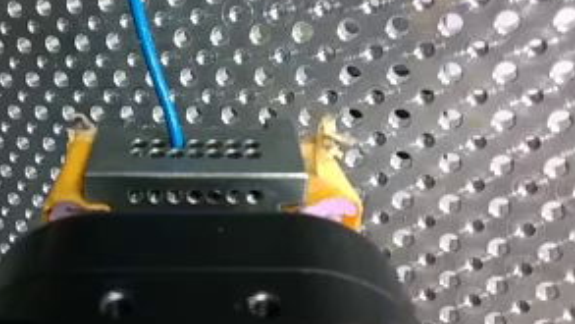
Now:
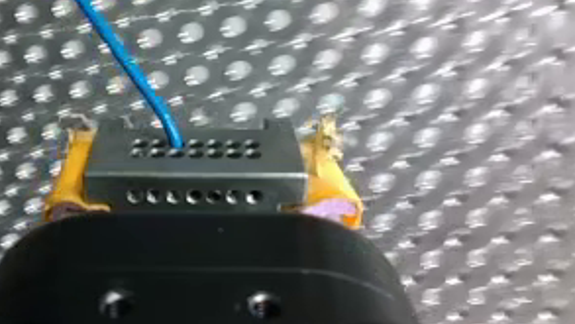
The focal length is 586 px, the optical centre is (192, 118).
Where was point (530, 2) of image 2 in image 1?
out of view
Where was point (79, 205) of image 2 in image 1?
on the gripper
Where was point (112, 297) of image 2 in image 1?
on the gripper
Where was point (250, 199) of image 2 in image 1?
moved
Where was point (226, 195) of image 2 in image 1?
moved
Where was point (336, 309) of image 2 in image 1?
on the gripper
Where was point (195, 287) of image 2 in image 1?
on the gripper
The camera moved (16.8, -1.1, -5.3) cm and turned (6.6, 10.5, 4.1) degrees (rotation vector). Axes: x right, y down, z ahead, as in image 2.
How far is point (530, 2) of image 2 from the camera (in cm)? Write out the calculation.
Same point in image 1: out of view, so can't triangulate
Depth by eye ≈ 23.7 cm
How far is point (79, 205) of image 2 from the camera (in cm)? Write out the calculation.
Same point in image 1: it moves with the camera, so can't triangulate
Depth by eye ≈ 12.0 cm
